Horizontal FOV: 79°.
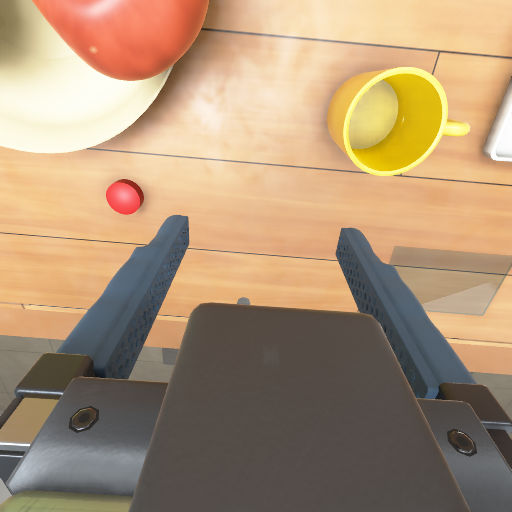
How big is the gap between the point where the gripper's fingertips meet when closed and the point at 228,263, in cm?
25.9

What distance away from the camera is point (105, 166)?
361mm

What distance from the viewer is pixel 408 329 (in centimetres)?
9.6

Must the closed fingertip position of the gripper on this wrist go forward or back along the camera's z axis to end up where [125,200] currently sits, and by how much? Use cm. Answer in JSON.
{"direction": "forward", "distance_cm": 19.2}

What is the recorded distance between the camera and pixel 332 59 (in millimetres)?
302

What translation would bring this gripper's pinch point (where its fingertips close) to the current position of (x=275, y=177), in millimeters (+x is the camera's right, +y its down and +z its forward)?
(19, -81, 194)

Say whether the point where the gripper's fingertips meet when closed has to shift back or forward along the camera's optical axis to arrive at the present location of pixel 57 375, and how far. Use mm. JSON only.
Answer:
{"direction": "back", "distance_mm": 98}

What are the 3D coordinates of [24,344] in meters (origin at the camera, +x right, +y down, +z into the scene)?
(-1.344, 0.514, 1.792)

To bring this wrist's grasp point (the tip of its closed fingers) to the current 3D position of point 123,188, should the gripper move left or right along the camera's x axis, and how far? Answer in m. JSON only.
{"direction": "left", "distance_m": 0.157}

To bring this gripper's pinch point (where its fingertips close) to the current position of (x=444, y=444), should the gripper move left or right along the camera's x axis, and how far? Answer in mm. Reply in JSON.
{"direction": "right", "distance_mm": 29}

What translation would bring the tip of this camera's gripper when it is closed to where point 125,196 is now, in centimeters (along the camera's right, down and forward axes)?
(-15.6, -5.8, 19.0)

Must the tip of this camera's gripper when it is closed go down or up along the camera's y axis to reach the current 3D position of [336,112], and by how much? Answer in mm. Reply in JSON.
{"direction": "up", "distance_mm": 118}

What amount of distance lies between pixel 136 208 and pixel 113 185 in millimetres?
35

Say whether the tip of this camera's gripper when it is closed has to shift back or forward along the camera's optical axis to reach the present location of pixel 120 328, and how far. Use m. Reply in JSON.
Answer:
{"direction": "back", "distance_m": 0.080}

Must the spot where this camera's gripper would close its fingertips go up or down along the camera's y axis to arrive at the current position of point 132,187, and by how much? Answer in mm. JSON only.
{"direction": "up", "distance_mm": 68}

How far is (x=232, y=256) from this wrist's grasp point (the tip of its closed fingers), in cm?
25.1

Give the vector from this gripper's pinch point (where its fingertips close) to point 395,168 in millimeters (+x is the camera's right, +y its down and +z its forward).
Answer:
(116, -64, 97)

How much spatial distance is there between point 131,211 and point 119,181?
0.119 ft

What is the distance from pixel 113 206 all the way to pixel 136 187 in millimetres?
35

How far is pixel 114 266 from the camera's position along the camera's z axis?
43.0 cm
